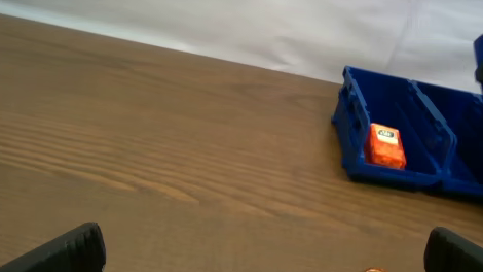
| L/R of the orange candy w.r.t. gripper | Right. |
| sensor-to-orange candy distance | 376mm. |
